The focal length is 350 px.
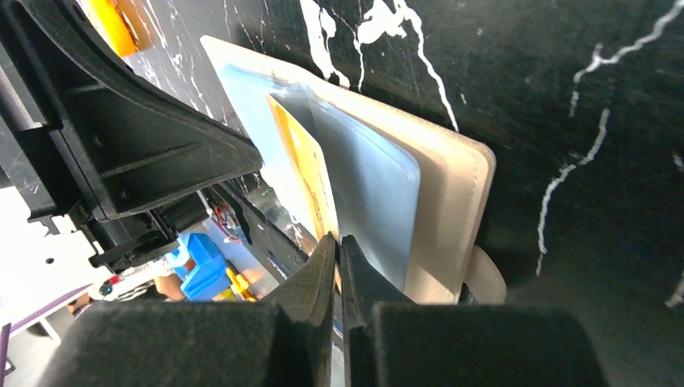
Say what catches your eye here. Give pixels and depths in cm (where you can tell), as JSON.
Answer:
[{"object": "tan-gold card", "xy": [306, 173]}, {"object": "holder", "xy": [452, 210], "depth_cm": 10.6}]

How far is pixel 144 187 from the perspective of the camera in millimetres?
185

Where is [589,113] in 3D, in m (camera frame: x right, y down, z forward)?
(0.050, -0.017, 0.070)

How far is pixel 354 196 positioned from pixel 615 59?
3.70 inches

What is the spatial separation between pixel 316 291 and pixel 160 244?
1.281 feet

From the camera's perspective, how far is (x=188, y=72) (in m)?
0.263

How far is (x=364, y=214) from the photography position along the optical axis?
0.459 ft

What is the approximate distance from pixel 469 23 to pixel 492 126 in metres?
0.025

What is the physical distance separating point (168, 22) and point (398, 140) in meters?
0.212

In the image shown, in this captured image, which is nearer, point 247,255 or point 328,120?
point 328,120

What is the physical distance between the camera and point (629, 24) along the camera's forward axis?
0.058m

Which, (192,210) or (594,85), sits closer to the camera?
(594,85)

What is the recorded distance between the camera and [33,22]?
0.138 meters

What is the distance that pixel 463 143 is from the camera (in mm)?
93

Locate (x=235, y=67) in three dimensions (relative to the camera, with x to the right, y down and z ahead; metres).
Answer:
(-0.051, -0.062, 0.167)

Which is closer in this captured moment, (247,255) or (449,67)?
(449,67)

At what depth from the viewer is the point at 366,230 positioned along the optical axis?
0.146m

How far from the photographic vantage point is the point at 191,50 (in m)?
0.232
